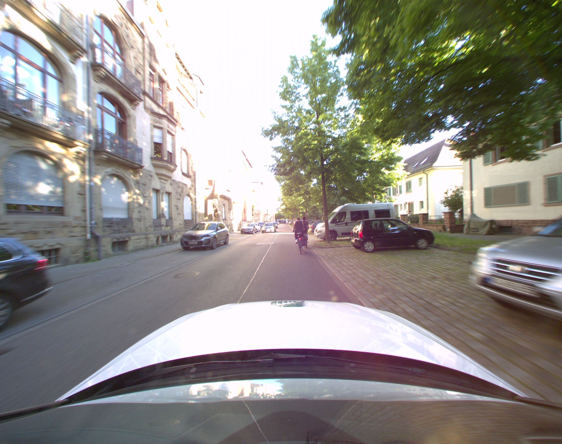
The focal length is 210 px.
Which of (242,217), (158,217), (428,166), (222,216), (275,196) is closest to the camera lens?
(158,217)

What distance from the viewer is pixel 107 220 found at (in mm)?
9622

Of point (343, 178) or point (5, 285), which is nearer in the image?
point (5, 285)

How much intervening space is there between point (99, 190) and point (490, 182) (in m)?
22.1

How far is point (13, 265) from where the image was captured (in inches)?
132

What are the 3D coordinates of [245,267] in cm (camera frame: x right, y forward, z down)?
(-133, 706, 154)

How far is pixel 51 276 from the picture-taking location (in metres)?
3.87

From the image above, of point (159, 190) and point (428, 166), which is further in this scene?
point (428, 166)

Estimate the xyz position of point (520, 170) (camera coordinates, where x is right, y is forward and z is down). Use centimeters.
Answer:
(1343, 1202, -282)

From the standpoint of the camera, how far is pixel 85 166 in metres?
8.57

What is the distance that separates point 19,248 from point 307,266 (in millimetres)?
6342

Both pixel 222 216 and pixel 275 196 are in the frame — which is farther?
pixel 275 196

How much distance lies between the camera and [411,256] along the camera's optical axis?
752 centimetres

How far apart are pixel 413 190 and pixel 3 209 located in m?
31.5

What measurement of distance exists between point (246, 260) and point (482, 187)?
54.5 feet

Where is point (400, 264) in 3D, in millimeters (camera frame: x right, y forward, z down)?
(3497, 6375, 1317)

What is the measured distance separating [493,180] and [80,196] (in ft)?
73.1

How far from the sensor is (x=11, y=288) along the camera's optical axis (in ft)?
11.1

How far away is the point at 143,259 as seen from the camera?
901cm

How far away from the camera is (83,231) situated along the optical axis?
8.46 meters

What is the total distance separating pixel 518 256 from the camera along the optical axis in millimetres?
2698

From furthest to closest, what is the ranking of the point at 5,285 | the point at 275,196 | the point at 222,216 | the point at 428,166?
1. the point at 275,196
2. the point at 222,216
3. the point at 428,166
4. the point at 5,285

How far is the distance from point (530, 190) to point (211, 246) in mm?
17916
